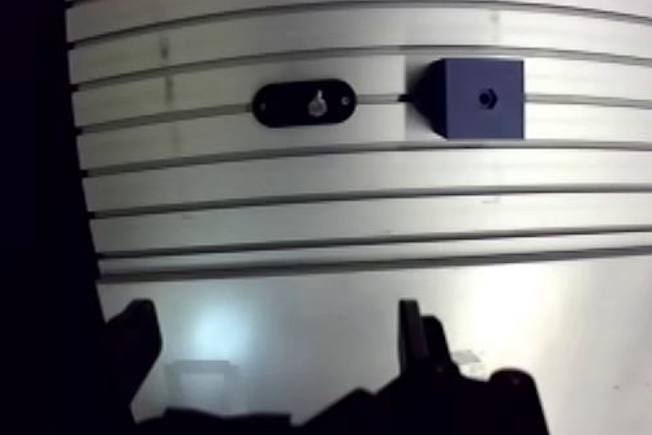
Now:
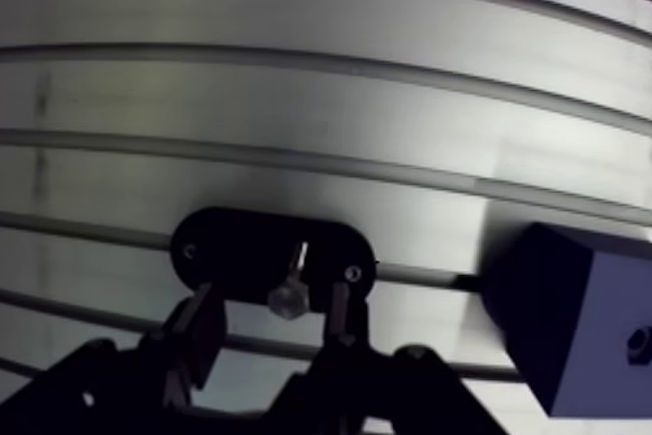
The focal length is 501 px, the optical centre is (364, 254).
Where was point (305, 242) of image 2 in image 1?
[319, 90]
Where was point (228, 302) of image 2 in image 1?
[289, 127]
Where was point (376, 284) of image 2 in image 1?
[358, 106]
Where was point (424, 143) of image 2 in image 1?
[368, 34]
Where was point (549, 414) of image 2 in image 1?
[446, 138]
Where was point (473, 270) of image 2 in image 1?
[405, 91]
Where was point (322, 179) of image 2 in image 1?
[321, 60]
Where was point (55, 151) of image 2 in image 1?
[176, 75]
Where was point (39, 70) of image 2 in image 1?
[158, 36]
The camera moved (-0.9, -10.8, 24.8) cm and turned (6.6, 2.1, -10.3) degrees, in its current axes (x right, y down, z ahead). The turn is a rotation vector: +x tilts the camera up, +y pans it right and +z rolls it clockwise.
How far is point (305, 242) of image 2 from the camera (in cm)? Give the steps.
Same point in image 1: (319, 90)
Lens distortion: too large to triangulate
Depth by eye: about 23.7 cm
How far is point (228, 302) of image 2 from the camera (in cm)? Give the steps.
Same point in image 1: (289, 127)
Lens distortion: small
Without the rotation = (289, 127) rotated by (-6.6, -2.1, 10.3) degrees = (291, 173)
Parallax in y = 173 - 302 = -129 px
Pixels from centre = 173 - 254 = -81 px
Depth = (focal length * move down - pixels from centre * move ahead) / parallax = (501 * (-10.8) - (-81) * 24.8) / (-129) = (-5410.8 - (-2008.8)) / (-129) = -3402 / (-129) = 26.4 cm
